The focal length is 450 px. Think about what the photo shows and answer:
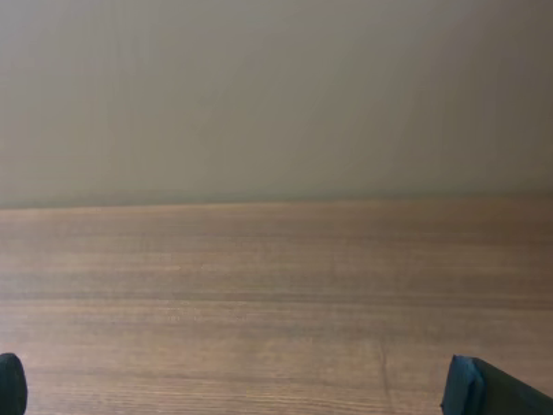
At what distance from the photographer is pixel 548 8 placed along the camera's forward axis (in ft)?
1.767

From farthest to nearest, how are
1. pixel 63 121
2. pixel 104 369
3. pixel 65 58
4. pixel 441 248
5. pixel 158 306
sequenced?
pixel 63 121 → pixel 65 58 → pixel 441 248 → pixel 158 306 → pixel 104 369

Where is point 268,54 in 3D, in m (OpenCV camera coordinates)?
(-0.011, -0.194, 0.565)

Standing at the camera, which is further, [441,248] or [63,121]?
[63,121]

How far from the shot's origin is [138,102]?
593mm

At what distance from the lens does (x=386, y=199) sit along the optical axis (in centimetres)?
62.4

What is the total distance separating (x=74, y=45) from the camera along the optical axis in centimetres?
56.2

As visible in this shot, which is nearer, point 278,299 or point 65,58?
point 278,299

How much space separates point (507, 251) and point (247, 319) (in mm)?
293

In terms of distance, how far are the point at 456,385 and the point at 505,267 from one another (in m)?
0.413

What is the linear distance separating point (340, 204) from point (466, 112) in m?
0.198

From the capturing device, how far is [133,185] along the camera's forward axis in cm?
64.6

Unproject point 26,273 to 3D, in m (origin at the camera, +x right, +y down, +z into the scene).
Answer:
(-0.286, 0.075, 0.485)

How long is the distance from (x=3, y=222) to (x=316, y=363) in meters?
0.509

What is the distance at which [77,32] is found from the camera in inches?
21.87

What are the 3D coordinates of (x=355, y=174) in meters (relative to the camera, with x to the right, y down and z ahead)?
(0.108, -0.046, 0.632)

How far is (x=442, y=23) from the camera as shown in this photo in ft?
1.795

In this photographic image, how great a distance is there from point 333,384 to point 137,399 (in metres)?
0.146

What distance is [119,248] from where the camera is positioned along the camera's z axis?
52.6cm

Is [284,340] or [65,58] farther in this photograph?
[65,58]

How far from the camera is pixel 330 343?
371 mm

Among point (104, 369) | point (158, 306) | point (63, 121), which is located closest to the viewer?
point (104, 369)

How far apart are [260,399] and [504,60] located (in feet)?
1.622
